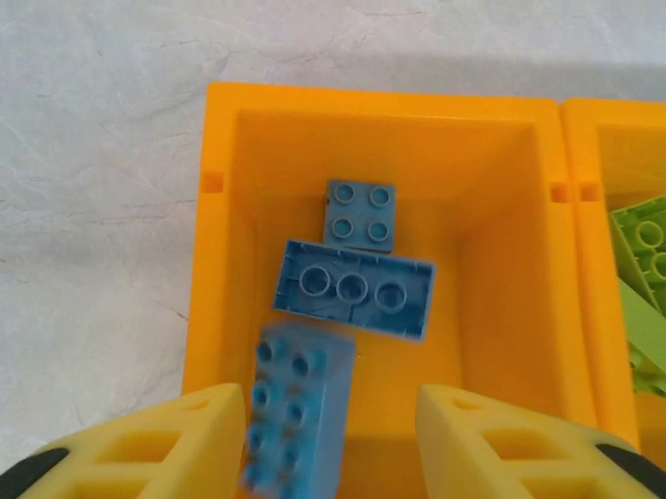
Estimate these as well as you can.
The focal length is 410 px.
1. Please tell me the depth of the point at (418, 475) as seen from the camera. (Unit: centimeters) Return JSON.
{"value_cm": 18.2}
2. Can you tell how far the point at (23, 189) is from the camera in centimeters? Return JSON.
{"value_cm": 19.8}
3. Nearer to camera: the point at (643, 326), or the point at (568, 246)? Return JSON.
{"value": "point at (568, 246)"}
